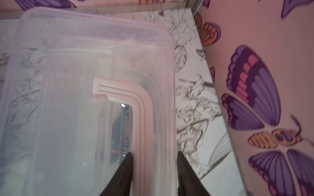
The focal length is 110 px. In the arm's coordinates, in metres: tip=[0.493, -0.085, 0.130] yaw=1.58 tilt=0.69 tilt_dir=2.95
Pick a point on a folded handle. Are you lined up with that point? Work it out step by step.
Folded handle: pixel (137, 105)
Where the gripper would land, going straight down: (154, 158)
Offset right in the picture ≈ -0.016 m
Offset up in the picture ≈ 0.043 m
Picture right, in the arm's axes = (cos(yaw), sin(yaw)) = (cos(1.58), sin(1.58)) = (-0.009, 1.000)
Picture up, in the arm's axes = (-sin(yaw), cos(yaw)) = (-1.000, -0.009)
Move = offset right · picture right + offset up · picture up = -0.016 · (-0.009, 1.000) + 0.043 · (-1.000, -0.009) = (-0.043, -0.016) m
New position = tip + move = (0.493, -0.085) + (-0.043, -0.016) = (0.450, -0.101) m
Distance to move = √((-0.043)² + (-0.016)²) = 0.046 m
Lined up (within 0.02 m)? 0.046 ≥ 0.02, so no
